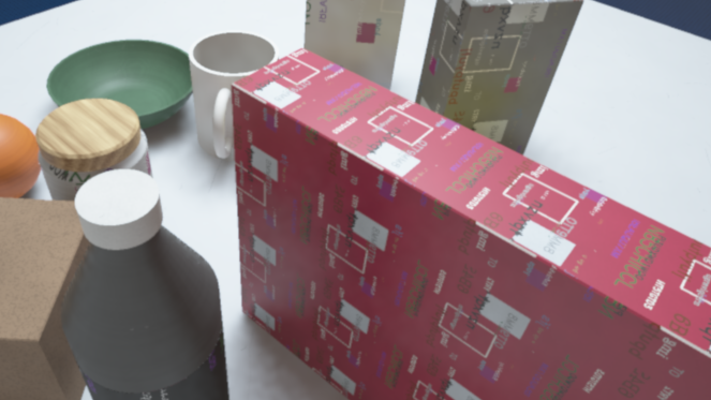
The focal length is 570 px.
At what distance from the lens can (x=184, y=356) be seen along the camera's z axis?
0.774ft

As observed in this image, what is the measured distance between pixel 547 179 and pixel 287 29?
555mm

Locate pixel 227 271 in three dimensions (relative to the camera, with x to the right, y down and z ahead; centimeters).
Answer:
(-10.0, 5.6, 44.4)

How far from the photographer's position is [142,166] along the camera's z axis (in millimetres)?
396

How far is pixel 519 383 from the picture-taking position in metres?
0.26

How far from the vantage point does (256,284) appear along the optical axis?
1.248 ft

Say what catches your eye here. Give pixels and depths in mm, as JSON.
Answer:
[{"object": "bowl", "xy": [126, 77], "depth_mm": 604}]

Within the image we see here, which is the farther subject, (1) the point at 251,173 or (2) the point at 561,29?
(2) the point at 561,29

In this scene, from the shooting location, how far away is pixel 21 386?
320 mm

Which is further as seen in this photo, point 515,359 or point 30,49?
point 30,49

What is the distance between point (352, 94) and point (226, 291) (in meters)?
0.21

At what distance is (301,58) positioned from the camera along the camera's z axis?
1.008 ft

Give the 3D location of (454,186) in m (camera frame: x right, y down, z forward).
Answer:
(0.041, -0.006, 0.244)

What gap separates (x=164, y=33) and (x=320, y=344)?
0.50 metres

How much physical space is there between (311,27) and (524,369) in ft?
1.36

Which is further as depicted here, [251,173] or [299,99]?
[251,173]

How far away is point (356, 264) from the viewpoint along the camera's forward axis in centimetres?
29.5

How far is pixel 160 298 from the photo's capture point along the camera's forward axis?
22.2cm
